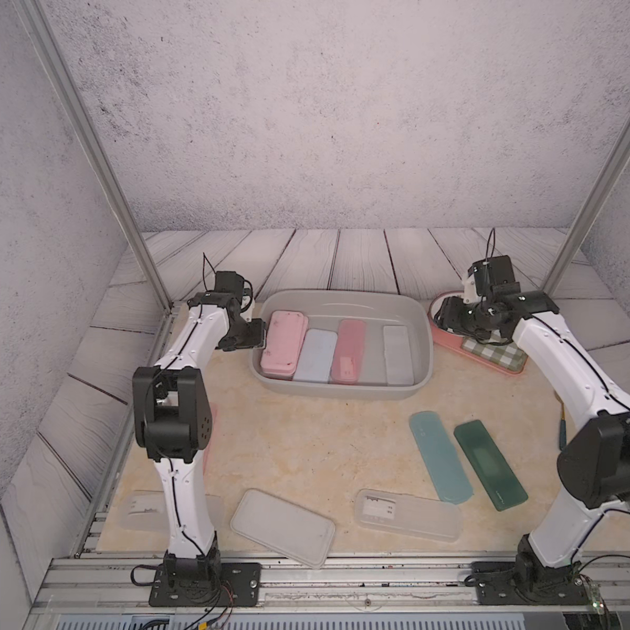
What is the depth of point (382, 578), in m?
0.762
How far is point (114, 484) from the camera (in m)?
0.894
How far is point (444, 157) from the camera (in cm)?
93.6
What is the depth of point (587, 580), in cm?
74.0
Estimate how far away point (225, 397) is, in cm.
103.2
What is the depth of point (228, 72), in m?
0.800
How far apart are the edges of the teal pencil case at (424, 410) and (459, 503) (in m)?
0.219
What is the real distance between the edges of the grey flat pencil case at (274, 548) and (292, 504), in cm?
8.6
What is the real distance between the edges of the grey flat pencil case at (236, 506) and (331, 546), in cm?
20.9
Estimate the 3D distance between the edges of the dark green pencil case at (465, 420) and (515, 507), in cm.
20.3
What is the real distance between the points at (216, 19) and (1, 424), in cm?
80.6
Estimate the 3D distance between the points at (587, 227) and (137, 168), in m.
1.138
